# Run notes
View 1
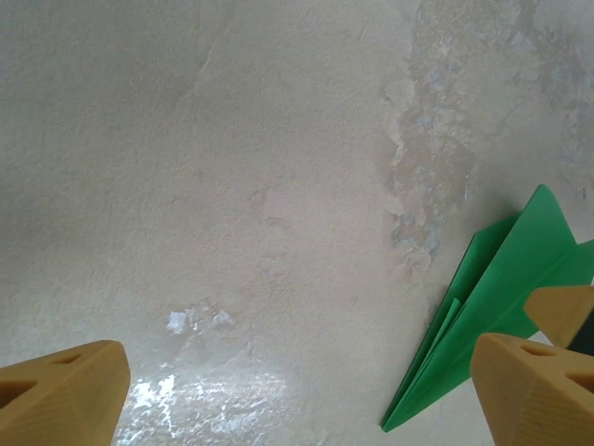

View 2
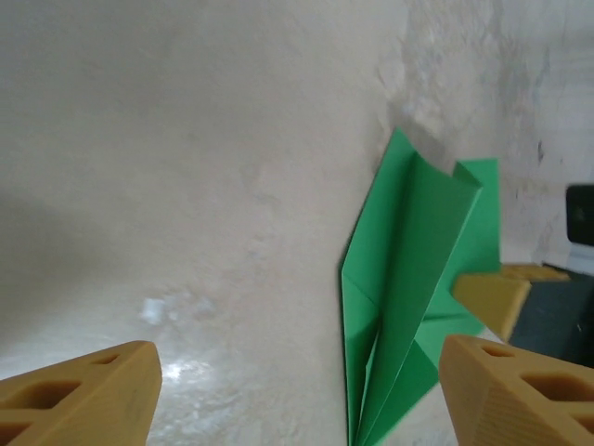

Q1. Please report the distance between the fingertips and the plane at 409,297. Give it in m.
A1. approx. 0.117 metres

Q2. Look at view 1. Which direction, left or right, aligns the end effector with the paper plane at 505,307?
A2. right

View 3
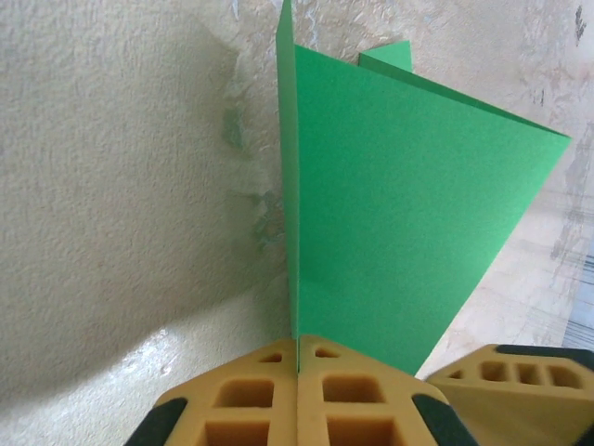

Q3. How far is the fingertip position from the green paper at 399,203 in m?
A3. approx. 0.049 metres

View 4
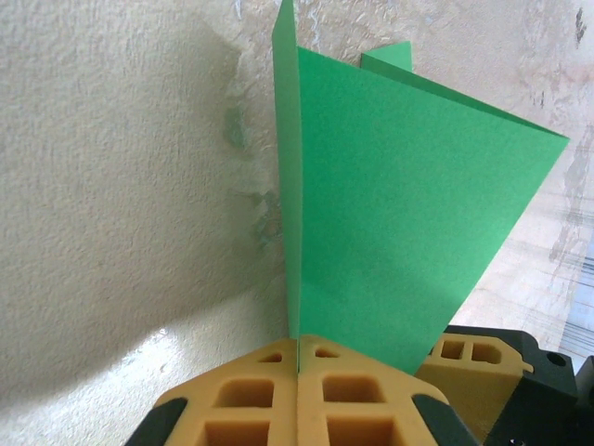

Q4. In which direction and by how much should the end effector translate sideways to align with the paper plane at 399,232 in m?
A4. right: 0.028 metres

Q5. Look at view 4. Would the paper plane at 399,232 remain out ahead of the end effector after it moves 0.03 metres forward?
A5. nope

